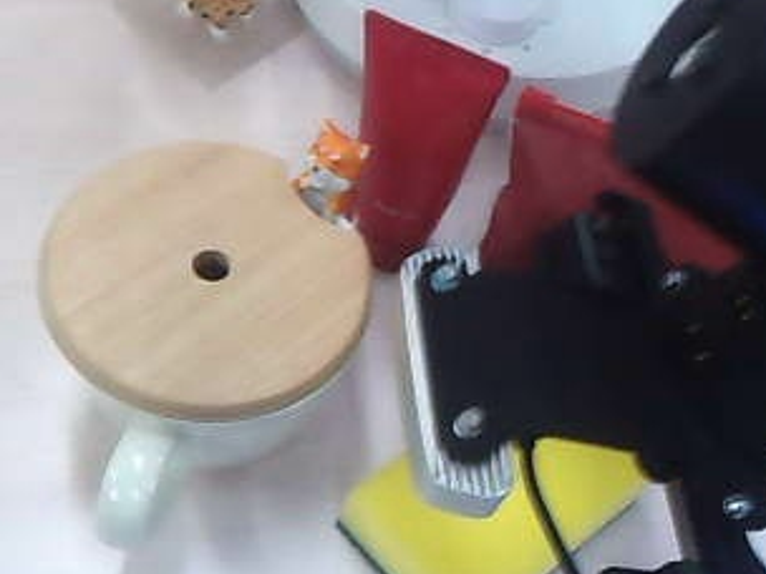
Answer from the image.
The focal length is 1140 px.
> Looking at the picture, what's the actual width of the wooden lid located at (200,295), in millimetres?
approximately 101 millimetres
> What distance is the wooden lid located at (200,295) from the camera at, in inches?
approximately 14.5 inches
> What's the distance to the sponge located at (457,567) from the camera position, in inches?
approximately 15.8 inches
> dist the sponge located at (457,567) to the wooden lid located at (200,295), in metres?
approximately 0.128 metres
